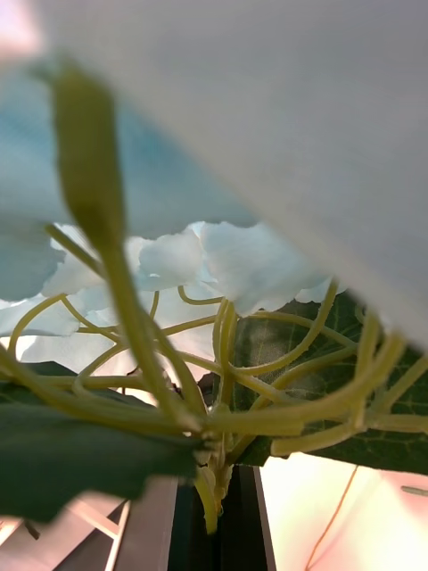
[request] How far is pixel x=121, y=542 from me, looking through this camera? Answer in m.
[reply] 2.4 meters
[request] Please compute the straight-line distance between pixel x=84, y=539 and pixel x=344, y=521. Answer in m.
[reply] 3.3 meters
[request] For my depth test, please say which of pixel x=76, y=551 and pixel x=394, y=534 is the farther object.
[reply] Pixel x=76, y=551
[request] Estimate the distance between the camera and pixel x=344, y=521. Answer in m.
[reply] 0.4 meters
[request] Is pixel x=399, y=558 nearer than 0.6 meters to the camera or not?
[reply] Yes
[request] What's the distance from my viewpoint to pixel x=96, y=518? Answer in m.
[reply] 2.7 meters
